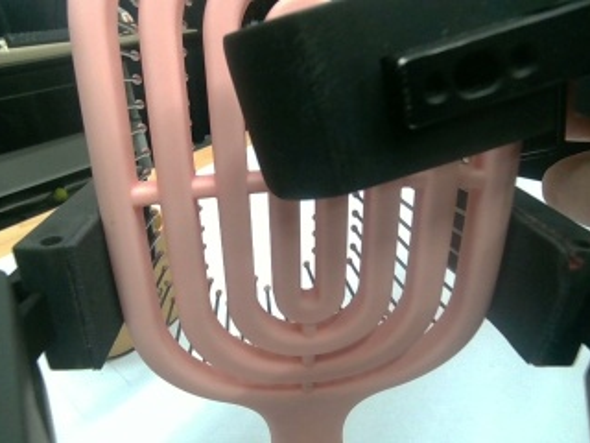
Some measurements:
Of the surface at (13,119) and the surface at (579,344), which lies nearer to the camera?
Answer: surface at (579,344)
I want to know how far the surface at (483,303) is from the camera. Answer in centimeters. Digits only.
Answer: 8.4
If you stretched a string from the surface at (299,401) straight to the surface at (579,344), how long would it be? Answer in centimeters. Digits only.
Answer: 5.8
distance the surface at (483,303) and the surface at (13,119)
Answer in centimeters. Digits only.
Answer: 179.3
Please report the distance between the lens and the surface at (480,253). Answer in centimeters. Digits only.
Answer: 8.0
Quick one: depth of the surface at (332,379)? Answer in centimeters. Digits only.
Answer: 9.1
